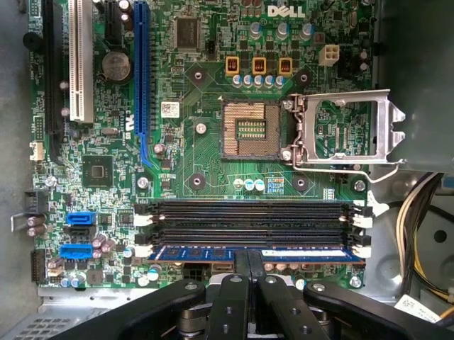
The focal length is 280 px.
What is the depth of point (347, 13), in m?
0.20
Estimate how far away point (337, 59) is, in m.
0.19
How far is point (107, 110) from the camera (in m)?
0.20
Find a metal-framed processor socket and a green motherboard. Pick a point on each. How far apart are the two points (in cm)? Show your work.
Metal-framed processor socket: at (247, 128), depth ≈ 20.0 cm
Green motherboard: at (206, 155), depth ≈ 20.2 cm
Gap across the image ≈ 3.5 cm
Depth gap = 20.2 - 20.0 = 0.2 cm
Total distance = √(gap across the image² + depth gap²) = √(3.5² + 0.2²) = 3.5 cm
